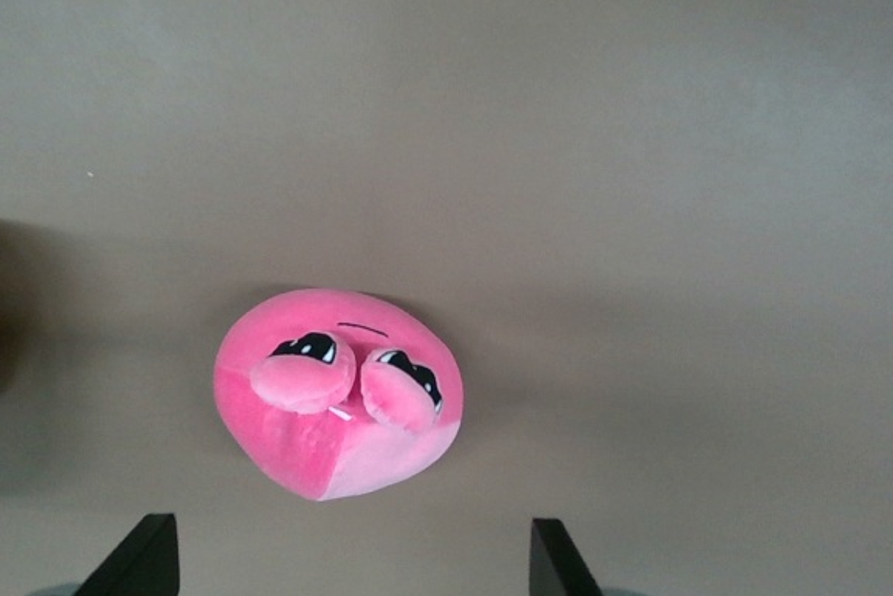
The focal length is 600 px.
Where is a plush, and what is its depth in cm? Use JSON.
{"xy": [340, 393], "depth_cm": 34.0}
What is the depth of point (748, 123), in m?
0.47
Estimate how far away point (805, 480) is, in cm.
55.5
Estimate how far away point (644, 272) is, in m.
0.50
